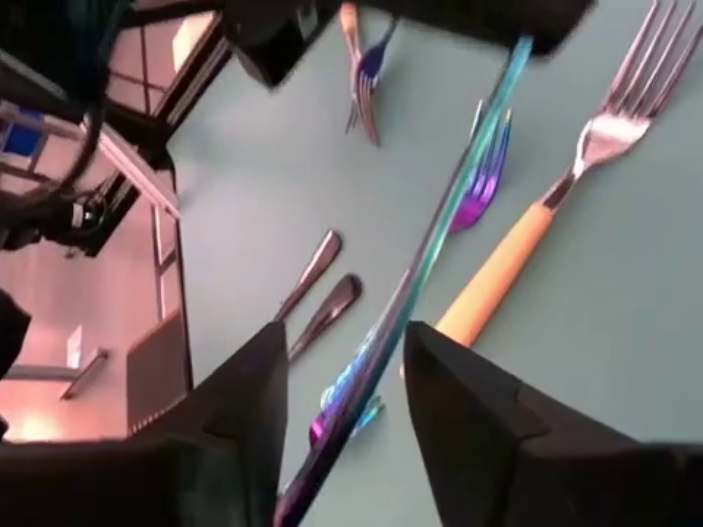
The point at (315, 308) is at a depth of 333 mm.
Of the point at (85, 38) and the point at (18, 157), the more distant from the viewpoint is the point at (18, 157).
The vector from the point at (18, 157) to the point at (110, 381) has a length of 2052 mm.
The real-world distance between the point at (295, 382) and the point at (315, 308) is approximately 55 mm.
Going straight from the point at (85, 38) to the point at (134, 155) covers 446 mm.
From the look of it, the point at (110, 381) is 2525 mm from the camera.
For the point at (216, 309) versus the point at (295, 382), closer to the camera is the point at (295, 382).
The range from the camera to the point at (134, 155) is 511 mm.
